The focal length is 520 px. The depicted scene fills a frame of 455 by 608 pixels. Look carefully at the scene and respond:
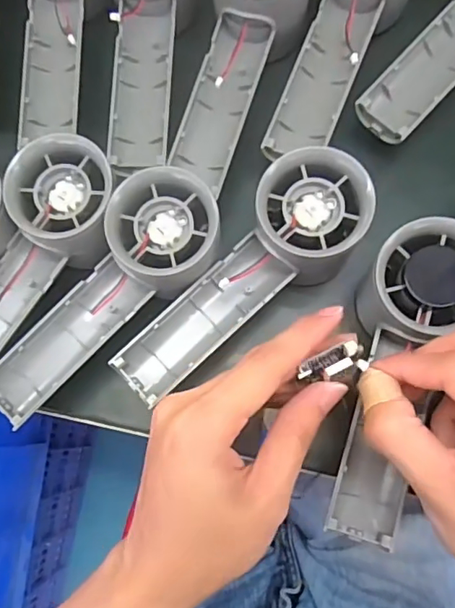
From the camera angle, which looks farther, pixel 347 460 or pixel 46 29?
pixel 46 29

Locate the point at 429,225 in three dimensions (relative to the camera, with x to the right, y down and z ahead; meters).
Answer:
(0.098, -0.037, 0.263)

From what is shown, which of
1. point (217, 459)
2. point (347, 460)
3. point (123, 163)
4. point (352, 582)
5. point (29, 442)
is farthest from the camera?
point (29, 442)

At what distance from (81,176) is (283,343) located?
0.481 feet

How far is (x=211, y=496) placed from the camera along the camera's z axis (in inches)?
8.04

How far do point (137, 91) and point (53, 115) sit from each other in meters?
0.053

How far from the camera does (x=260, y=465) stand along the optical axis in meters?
0.222

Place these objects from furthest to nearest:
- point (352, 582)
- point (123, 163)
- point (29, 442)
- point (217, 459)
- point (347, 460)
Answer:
point (29, 442) > point (352, 582) > point (123, 163) > point (347, 460) > point (217, 459)

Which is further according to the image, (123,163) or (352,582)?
(352,582)

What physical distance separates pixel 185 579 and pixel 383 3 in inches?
12.58

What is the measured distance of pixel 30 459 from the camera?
69.1cm

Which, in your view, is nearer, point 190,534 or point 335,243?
point 190,534

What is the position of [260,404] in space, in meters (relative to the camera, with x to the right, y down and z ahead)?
(0.013, 0.042, 0.214)

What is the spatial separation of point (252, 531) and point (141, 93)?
0.835 feet

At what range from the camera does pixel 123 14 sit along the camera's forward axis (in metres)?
0.328

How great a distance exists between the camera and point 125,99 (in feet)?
1.058

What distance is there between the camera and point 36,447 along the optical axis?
0.699 meters

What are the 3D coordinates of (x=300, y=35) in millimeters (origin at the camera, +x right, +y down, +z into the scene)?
(42, -155, 323)

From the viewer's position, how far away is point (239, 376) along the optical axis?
0.704ft

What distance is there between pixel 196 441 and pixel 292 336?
60 mm

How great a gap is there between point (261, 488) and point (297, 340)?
64mm

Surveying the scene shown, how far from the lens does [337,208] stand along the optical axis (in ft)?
0.909

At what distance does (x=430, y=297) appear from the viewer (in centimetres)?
25.5
